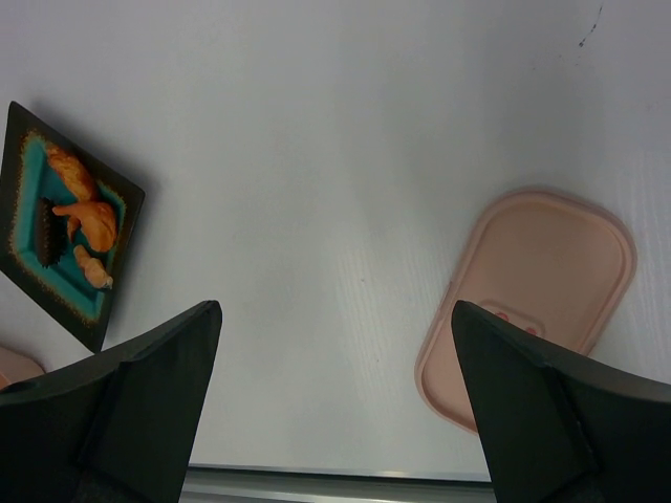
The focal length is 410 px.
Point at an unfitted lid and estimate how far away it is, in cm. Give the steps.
Pixel: (529, 298)
Endpoints: (453, 276), (591, 350)
Apparent size = sqrt((591 - 453)^2 + (350 - 276)^2) = 157 px
Actual size ≈ 10.3 cm
Depth = focal length * actual size / apparent size = 410 * 10.3 / 157 = 26.9 cm
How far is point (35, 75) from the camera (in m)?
0.443
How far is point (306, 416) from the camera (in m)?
0.382
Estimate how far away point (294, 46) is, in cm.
32.2
